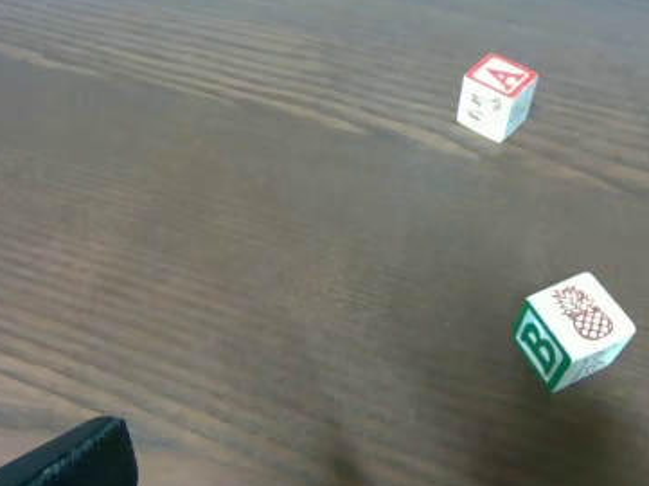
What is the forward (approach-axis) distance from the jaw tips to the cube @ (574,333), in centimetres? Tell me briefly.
10 cm forward.
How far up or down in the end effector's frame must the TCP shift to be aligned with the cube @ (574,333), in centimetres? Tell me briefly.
You'd move 5 cm down.
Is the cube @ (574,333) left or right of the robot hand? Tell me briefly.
The cube @ (574,333)? right.
